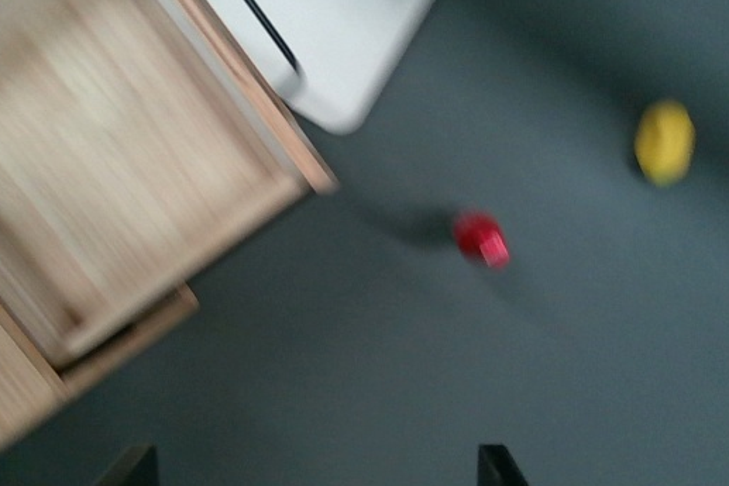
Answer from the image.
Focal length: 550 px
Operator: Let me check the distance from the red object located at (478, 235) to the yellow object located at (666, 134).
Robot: Estimated: 270 mm.
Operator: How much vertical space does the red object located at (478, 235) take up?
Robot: Its top is 154 mm up.
